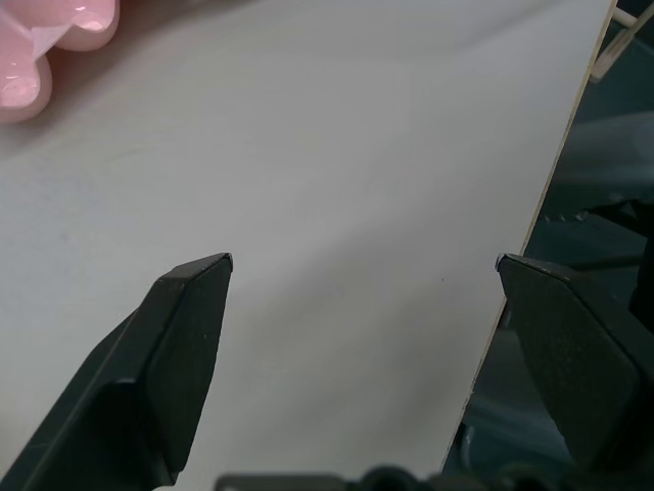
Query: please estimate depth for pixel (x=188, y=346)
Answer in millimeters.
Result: About 71 millimeters from the camera.
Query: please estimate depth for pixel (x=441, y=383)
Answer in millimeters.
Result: About 150 millimeters from the camera.
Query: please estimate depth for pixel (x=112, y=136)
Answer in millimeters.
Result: About 179 millimeters from the camera.
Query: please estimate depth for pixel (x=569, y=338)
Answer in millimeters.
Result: About 74 millimeters from the camera.
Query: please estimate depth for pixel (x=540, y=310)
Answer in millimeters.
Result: About 84 millimeters from the camera.
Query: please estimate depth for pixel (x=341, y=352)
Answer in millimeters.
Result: About 151 millimeters from the camera.
